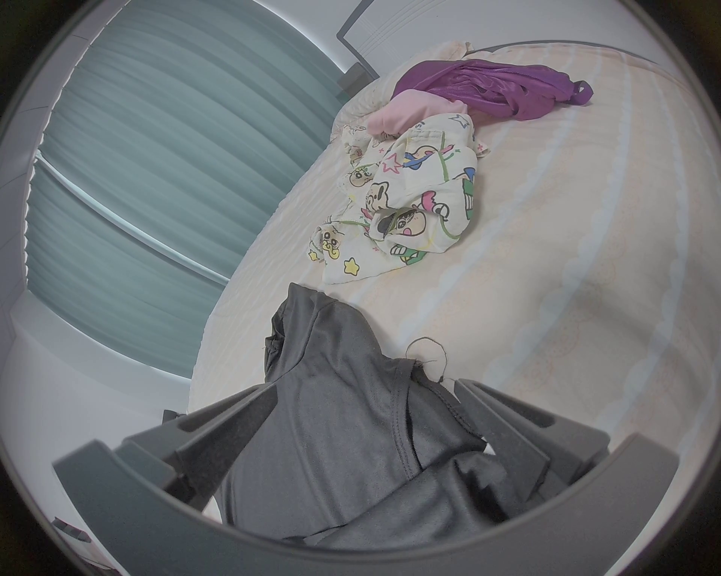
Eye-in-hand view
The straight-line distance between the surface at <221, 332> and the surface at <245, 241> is 35.3 in.
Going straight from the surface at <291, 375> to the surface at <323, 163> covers 31.9 in.
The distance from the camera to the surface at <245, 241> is 52.6 in.
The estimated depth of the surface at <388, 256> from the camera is 7.9 in.
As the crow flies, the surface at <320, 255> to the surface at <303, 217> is 12.2 in.
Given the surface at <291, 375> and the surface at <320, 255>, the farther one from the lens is the surface at <320, 255>.
